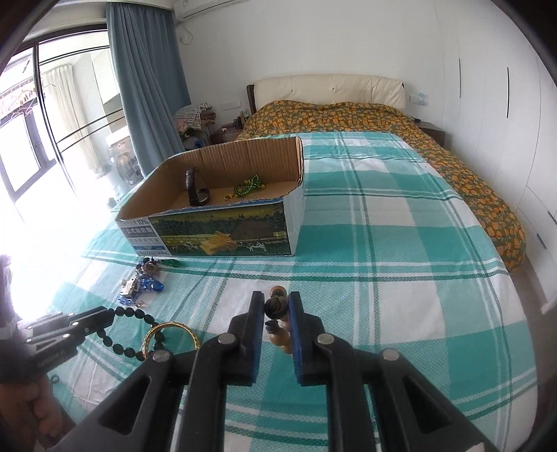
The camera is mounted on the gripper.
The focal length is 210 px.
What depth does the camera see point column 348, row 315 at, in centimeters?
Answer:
approximately 19.8 cm
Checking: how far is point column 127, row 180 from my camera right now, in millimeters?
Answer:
approximately 2170 mm
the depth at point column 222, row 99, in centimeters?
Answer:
approximately 213.3 cm
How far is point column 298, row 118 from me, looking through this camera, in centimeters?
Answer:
approximately 176.8 cm
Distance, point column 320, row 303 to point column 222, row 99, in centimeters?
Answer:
approximately 270.0 cm
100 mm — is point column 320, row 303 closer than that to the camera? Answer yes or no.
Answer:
no
